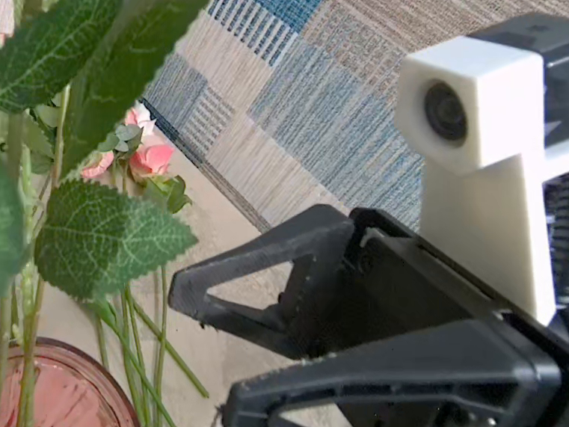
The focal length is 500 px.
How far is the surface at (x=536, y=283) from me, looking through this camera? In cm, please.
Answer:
Around 19.7 centimetres.
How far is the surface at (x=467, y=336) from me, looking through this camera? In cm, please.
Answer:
Around 18.0 centimetres.
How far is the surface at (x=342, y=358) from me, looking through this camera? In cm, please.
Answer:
Around 16.8 centimetres.
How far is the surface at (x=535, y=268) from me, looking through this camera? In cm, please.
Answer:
Around 19.4 centimetres.
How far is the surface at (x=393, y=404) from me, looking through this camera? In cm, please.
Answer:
Around 18.9 centimetres.
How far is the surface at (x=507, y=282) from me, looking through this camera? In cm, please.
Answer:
Around 20.5 centimetres.
